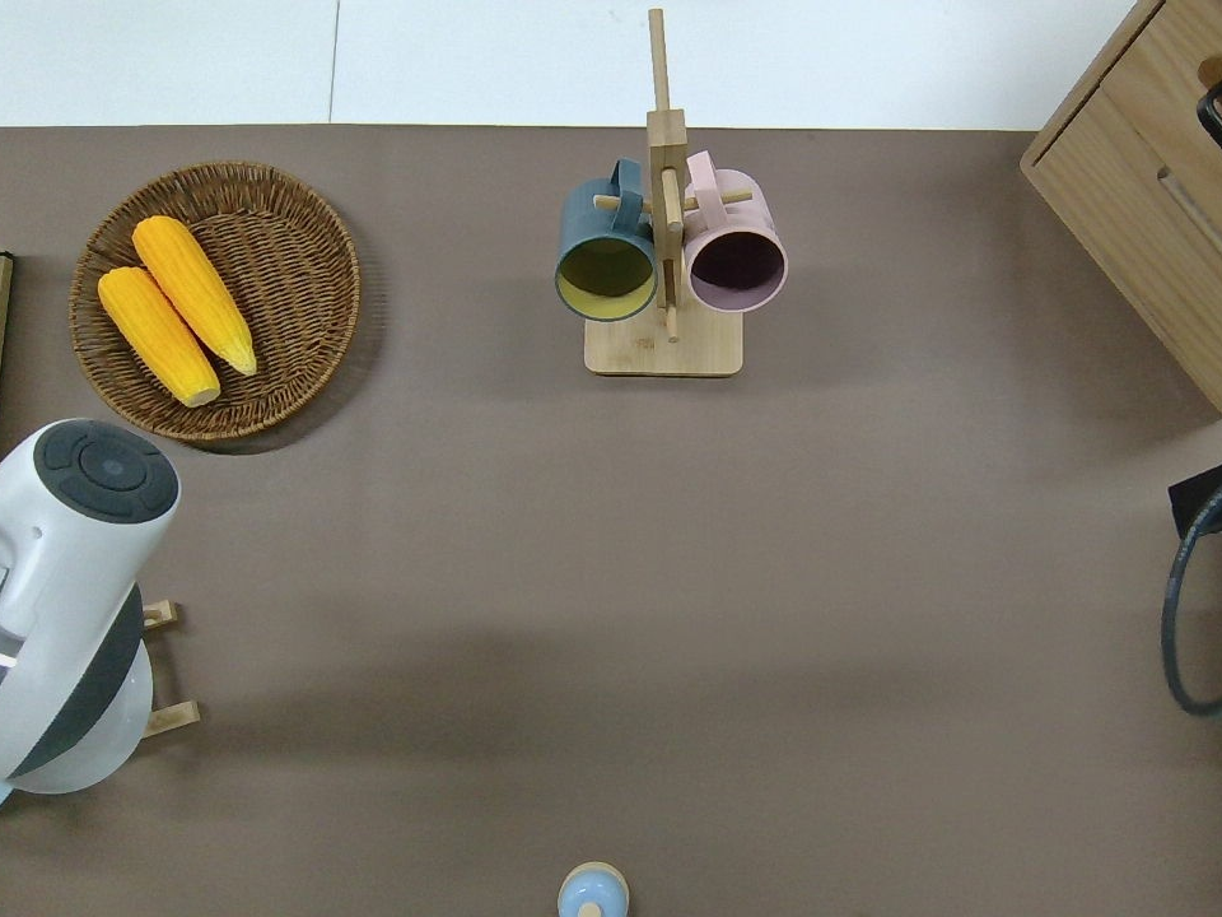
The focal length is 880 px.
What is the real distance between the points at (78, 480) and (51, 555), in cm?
3.9
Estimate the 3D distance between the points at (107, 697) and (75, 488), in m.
0.109
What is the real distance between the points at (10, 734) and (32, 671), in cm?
3.0
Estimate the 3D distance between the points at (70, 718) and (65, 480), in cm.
11.8
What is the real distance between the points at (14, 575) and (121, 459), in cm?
7.3
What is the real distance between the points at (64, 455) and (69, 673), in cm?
10.9
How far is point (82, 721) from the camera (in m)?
0.443
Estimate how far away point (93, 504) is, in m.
0.445
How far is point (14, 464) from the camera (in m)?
0.454
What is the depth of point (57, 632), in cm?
43.2
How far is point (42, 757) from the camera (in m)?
0.435
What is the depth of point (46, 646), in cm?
42.8
